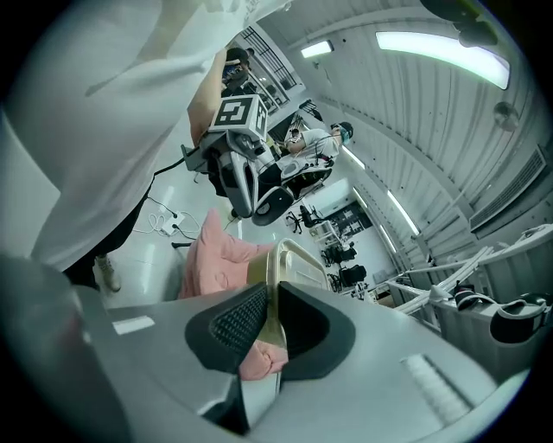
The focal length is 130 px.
Input: I need the actual distance from the surface at (178, 249) to the surface at (338, 199), not the on-screen one. In metres, please. Tell me briefly.
Output: Close to 5.78 meters.
Input: Please tell me the depth of the surface at (338, 199) as seen from the camera. In metres, please. Answer in a sentence.
Output: The camera is 5.36 meters from the surface at (338, 199).
Input: How far back from the lens is the surface at (236, 167), in metres? Tell me briefly.
Output: 0.19 meters or so.
Input: How far is the surface at (236, 167) to the surface at (374, 208), in metres? Tell me briefly.
Output: Close to 5.51 meters.
Input: Camera distance of the surface at (274, 303), in metres? Tell me briefly.
Output: 0.10 meters from the camera.
Input: Does the camera see the surface at (374, 208) from a shorter distance than the surface at (376, 122)?
Output: No.
Input: what depth is the surface at (345, 157) at
In metres, please. Tell me briefly.
Output: 4.54 meters or so.
Input: 0.5 meters: is the surface at (178, 249) farther than that from the camera?
Output: Yes.
